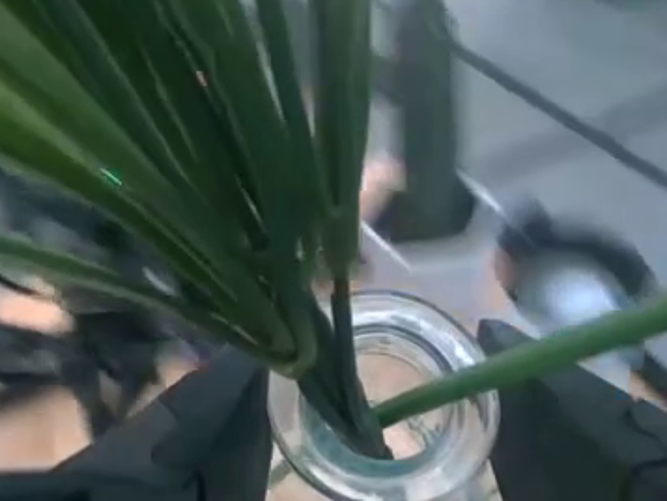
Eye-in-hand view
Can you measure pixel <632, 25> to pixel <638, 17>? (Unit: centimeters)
5.2 centimeters

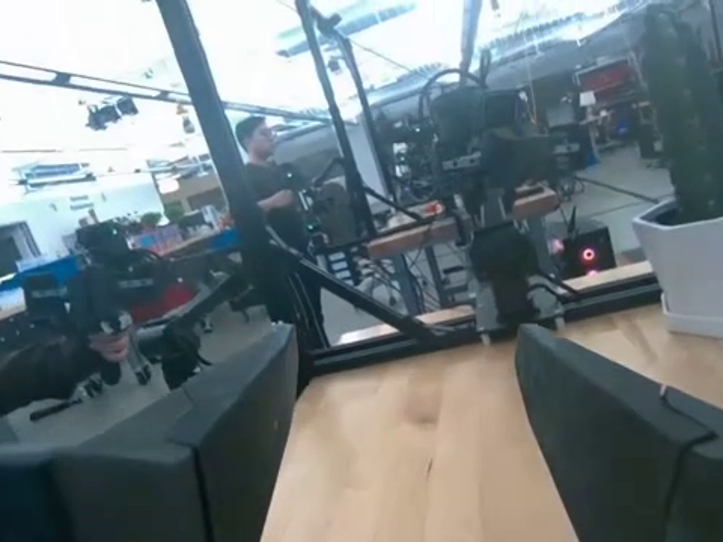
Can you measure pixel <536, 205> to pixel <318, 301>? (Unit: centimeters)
134.5 centimeters

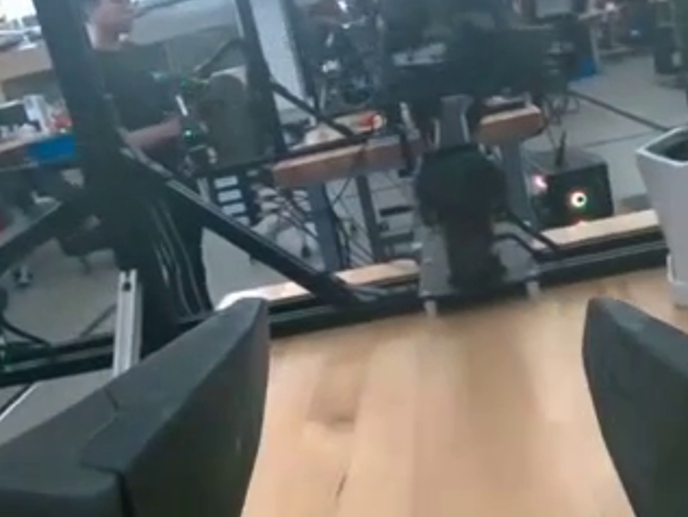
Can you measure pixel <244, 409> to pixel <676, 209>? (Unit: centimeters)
57.9 centimeters

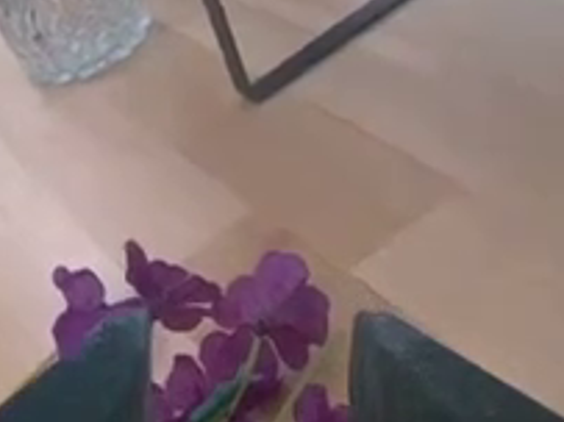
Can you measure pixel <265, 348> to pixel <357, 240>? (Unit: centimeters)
6.2 centimeters

